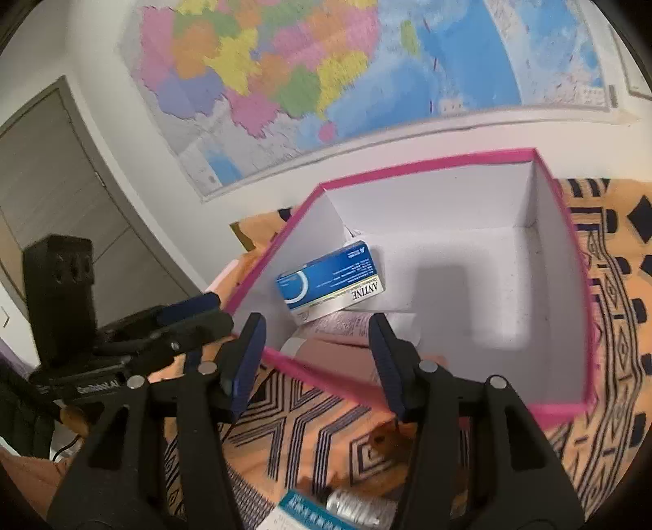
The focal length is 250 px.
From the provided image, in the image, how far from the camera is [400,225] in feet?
1.094

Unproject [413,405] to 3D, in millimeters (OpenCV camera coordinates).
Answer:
(30, 45, 62)

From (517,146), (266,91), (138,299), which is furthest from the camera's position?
(138,299)

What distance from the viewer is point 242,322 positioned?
0.248 metres

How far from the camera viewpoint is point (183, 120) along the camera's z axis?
0.479m

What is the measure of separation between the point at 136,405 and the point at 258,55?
42.3 centimetres

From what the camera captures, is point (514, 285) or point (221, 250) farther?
point (221, 250)

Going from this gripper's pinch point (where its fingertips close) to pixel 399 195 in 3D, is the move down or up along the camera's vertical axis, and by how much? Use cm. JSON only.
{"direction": "up", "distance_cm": 11.4}

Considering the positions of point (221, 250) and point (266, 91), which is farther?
point (221, 250)

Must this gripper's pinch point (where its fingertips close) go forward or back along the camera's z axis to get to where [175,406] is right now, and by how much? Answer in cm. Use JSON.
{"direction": "back", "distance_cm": 6.9}

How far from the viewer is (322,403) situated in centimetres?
22.0

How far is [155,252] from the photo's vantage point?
3.979ft

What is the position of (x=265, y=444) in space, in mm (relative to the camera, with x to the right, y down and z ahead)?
(-52, 195, 203)

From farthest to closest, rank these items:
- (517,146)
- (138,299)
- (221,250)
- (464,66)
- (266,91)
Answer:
(138,299) > (221,250) > (266,91) > (517,146) > (464,66)

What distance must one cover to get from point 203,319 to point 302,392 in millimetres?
161

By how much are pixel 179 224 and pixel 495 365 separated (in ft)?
3.784

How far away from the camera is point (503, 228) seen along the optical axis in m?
0.246

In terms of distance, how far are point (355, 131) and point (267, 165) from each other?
204 mm

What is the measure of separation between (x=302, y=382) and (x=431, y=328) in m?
0.147

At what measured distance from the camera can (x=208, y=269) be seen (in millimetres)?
1181

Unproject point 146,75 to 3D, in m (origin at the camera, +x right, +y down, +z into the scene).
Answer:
(-0.453, -0.480, 0.417)

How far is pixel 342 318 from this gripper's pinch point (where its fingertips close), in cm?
13.8

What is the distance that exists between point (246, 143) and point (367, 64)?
0.286m

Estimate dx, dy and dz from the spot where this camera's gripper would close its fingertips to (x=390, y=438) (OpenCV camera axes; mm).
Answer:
(58, 107, 23)

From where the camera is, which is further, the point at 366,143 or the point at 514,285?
the point at 366,143

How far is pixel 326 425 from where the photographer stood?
19.8 centimetres

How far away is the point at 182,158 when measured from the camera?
603 mm
